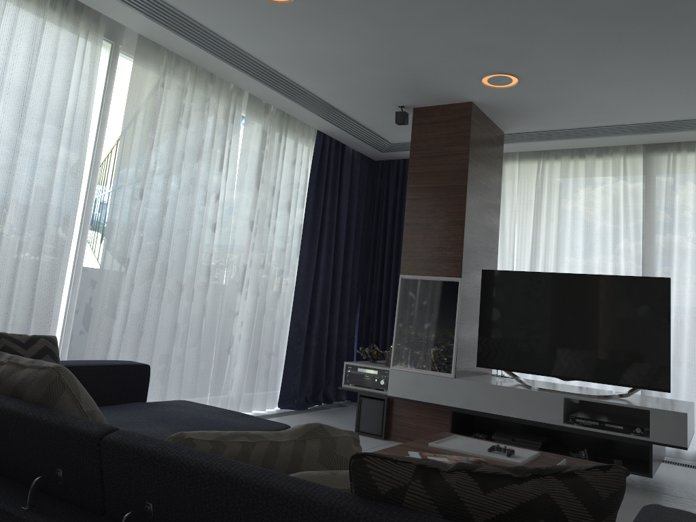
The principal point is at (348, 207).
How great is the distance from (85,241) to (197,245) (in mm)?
830

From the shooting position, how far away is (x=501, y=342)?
4249 mm

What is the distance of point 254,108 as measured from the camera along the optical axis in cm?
499

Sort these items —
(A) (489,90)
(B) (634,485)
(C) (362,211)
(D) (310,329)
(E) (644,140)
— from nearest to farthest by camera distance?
(B) (634,485), (A) (489,90), (E) (644,140), (D) (310,329), (C) (362,211)

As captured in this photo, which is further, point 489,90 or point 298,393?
point 298,393

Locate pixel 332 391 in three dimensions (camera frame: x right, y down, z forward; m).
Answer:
(-0.16, 1.79, 5.83)

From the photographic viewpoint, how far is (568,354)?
3999mm

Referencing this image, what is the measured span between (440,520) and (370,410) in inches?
149

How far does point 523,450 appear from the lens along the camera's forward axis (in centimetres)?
270

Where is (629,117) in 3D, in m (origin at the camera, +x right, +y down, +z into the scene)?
(2.16, -0.69, 4.60)

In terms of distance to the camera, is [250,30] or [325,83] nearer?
[250,30]

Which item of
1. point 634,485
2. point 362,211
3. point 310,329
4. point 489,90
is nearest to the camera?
point 634,485

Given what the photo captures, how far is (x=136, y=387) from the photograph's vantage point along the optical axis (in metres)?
3.24

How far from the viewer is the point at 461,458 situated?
239 cm

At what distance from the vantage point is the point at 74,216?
3647 millimetres

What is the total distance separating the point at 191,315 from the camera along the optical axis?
4357 millimetres

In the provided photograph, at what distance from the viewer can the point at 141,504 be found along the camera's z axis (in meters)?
1.10

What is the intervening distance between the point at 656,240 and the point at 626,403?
194 cm

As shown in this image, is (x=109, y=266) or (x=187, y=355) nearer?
(x=109, y=266)

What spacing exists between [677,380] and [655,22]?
3.00 metres

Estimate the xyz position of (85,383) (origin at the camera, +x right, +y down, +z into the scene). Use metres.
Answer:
(-1.31, 0.88, 2.98)

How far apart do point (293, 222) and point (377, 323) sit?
1.54 metres

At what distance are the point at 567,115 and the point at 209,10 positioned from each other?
281 centimetres
